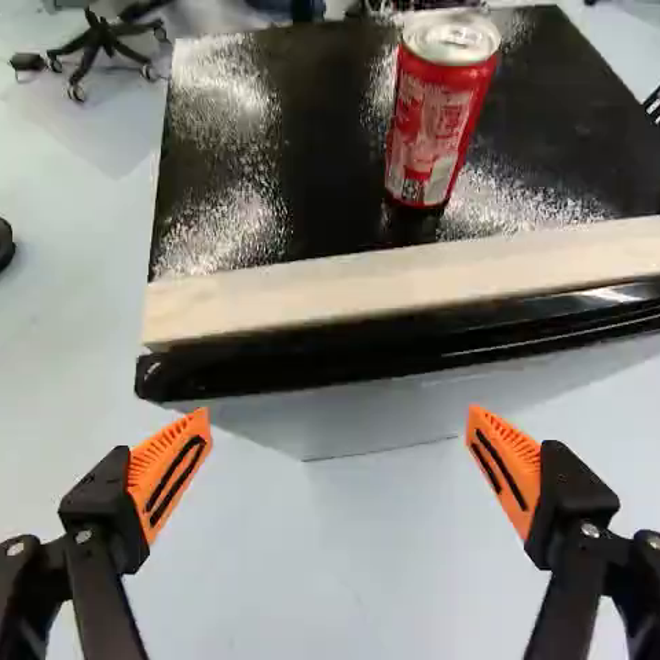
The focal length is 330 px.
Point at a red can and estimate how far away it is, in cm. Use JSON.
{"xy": [446, 65], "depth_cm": 17.3}
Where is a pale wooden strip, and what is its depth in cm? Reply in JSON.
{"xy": [367, 285], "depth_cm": 23.6}
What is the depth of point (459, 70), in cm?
17.5
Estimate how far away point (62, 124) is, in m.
1.565
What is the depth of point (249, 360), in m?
0.225
